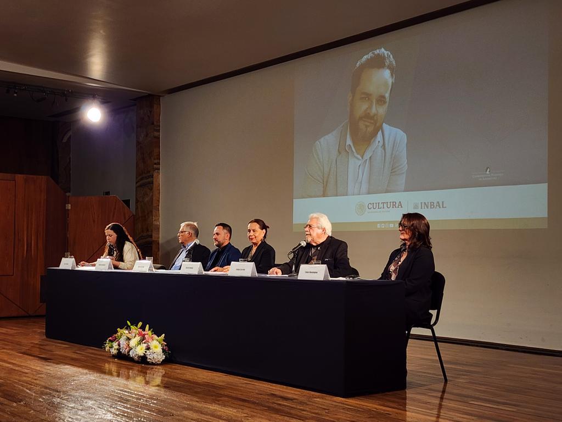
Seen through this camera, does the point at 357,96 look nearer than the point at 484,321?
No

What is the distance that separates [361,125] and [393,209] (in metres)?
1.04

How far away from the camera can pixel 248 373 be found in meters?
4.36

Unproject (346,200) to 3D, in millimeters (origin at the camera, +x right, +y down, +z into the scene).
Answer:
(734, -114, 7457)

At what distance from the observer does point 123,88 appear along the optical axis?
9711 millimetres

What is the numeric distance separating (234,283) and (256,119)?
179 inches

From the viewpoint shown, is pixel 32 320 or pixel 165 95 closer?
pixel 32 320

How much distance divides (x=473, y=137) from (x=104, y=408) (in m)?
4.31

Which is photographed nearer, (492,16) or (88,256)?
(492,16)

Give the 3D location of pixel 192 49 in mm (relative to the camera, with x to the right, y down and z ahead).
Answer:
(-1048, -1904, 7875)

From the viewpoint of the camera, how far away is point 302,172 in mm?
8039

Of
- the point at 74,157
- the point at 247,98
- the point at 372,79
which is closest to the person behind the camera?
the point at 372,79

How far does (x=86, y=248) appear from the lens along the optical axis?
9.66 m

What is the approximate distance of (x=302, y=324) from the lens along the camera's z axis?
4023 mm

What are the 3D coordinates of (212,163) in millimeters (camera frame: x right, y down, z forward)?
(-962, -669, 9383)

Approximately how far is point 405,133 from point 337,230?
1.37 metres

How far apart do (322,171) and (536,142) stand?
2.60 metres

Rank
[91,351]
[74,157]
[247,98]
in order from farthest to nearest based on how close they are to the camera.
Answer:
[74,157] → [247,98] → [91,351]

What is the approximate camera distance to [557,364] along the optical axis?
17.1 feet

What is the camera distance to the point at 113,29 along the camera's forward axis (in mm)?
7133

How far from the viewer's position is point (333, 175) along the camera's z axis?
7621 mm

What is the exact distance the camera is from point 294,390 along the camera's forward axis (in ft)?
13.1

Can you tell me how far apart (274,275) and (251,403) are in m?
1.32
